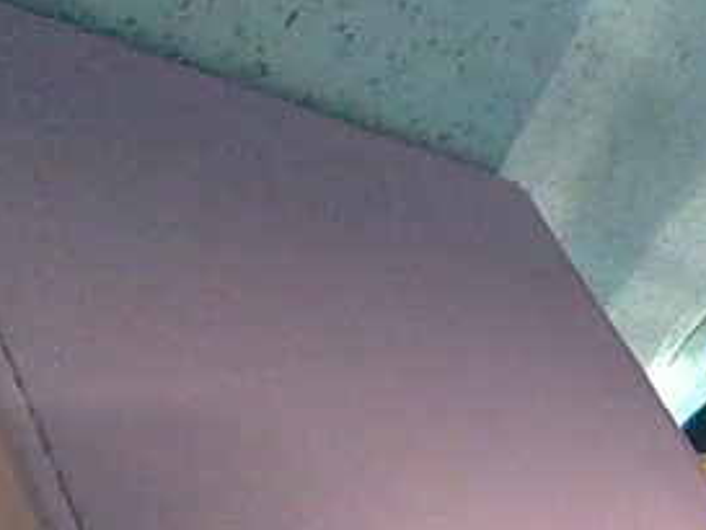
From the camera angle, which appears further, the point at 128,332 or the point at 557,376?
the point at 557,376

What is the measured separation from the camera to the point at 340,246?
0.182 metres

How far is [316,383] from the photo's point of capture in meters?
0.147

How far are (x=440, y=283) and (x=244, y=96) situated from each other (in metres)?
0.052

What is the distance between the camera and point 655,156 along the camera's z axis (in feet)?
1.178

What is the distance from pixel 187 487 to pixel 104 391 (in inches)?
0.56

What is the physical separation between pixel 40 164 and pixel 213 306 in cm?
2.8

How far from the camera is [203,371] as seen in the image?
0.132m

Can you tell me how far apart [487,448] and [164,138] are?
0.072m

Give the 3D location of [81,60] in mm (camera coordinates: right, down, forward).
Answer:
(-40, -30, 161)

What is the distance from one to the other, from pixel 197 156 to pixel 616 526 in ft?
0.331

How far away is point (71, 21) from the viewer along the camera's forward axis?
0.572ft

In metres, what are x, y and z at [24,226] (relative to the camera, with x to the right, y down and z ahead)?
(-0.038, -0.004, 0.128)

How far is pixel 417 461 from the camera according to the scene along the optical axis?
0.498ft

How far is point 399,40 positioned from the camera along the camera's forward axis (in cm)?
22.8

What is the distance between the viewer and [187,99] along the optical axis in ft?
0.585

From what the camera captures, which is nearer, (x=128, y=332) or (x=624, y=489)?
(x=128, y=332)

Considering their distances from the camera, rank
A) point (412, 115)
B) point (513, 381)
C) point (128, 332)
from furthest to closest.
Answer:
point (412, 115)
point (513, 381)
point (128, 332)

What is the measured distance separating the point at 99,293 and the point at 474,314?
3.69 inches

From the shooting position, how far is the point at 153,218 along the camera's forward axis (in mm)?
147

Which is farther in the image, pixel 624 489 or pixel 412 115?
pixel 412 115

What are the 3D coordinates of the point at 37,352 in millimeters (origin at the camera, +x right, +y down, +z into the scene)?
(-33, 10, 116)

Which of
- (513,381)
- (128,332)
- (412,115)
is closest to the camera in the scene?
(128,332)
